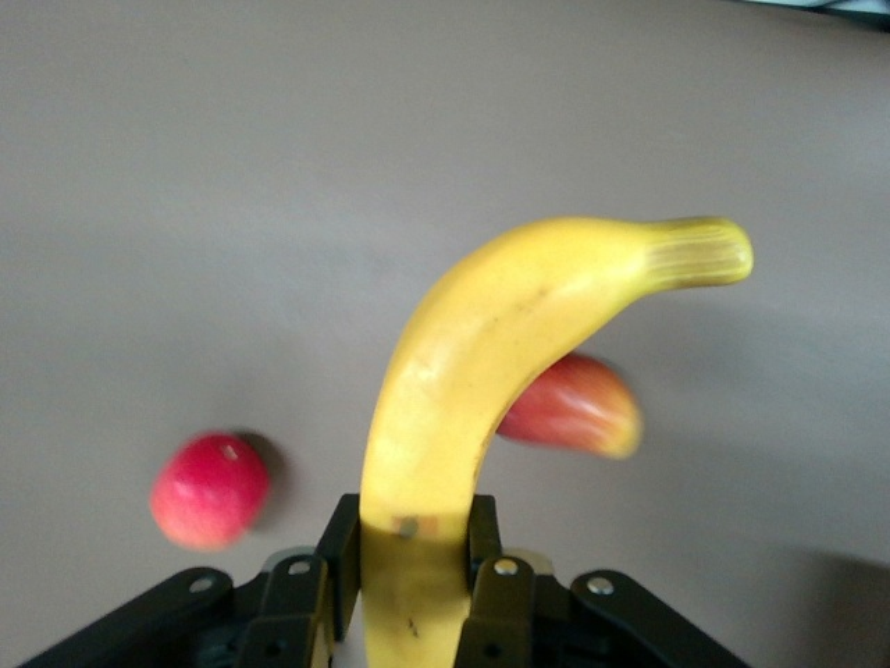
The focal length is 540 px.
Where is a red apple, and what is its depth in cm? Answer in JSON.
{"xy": [209, 493], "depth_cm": 36.2}
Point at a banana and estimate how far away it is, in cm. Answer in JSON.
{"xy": [543, 285], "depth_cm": 13.1}
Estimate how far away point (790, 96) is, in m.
0.350
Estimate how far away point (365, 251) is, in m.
0.400
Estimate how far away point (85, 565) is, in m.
0.453
